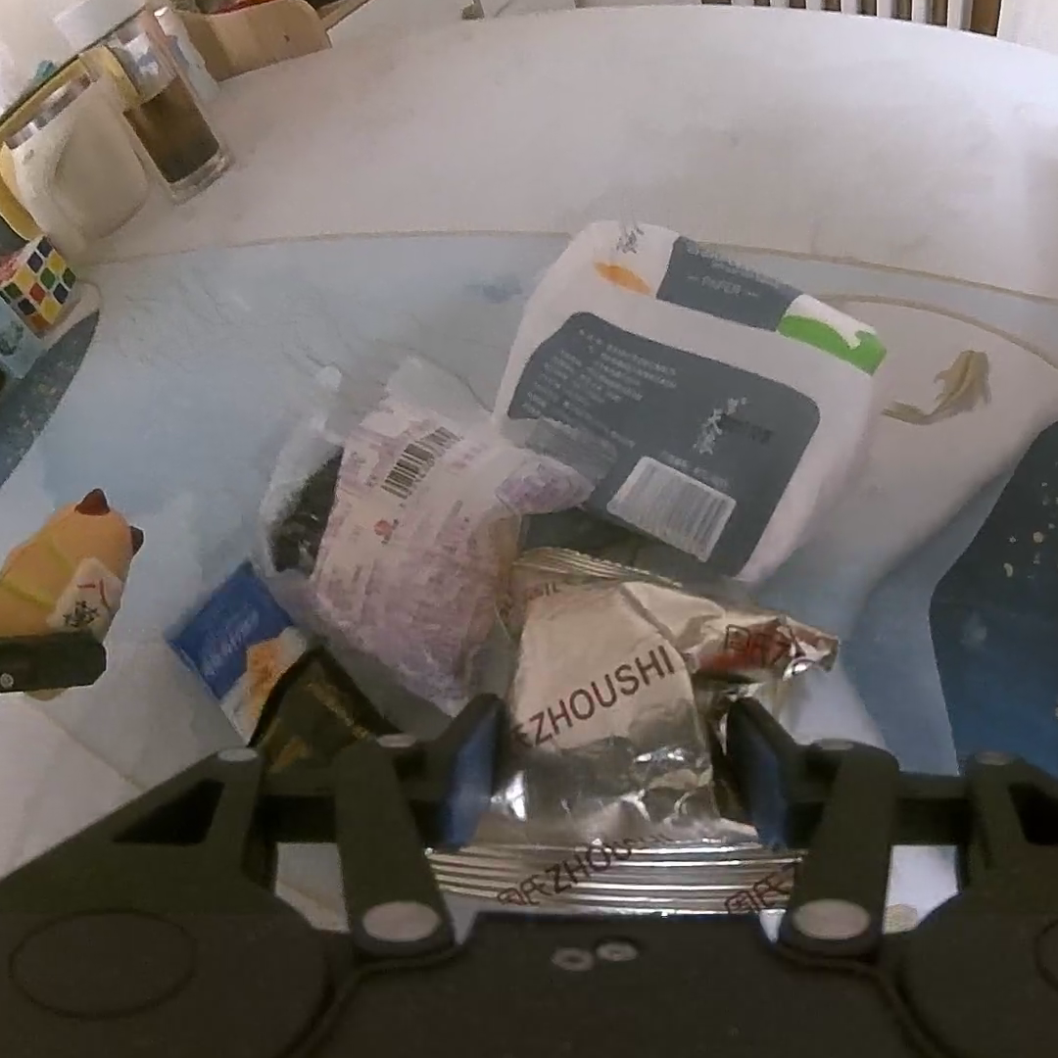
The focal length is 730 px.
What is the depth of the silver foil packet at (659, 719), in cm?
13.7
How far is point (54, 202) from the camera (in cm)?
39.2
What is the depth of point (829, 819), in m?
0.075
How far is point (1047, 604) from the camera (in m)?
0.201
